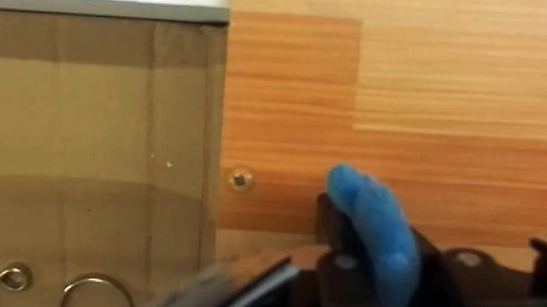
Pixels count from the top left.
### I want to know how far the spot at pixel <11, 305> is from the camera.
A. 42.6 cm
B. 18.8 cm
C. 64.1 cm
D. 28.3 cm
D.

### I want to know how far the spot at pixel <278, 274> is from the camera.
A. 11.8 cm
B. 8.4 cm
A.

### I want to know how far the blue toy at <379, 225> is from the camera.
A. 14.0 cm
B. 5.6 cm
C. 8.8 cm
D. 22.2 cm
A.

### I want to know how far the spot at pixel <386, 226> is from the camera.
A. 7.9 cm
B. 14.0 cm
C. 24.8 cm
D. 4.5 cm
B.

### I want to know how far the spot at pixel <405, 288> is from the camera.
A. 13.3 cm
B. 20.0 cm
A.

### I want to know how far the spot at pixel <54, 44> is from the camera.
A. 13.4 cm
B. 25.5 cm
B.

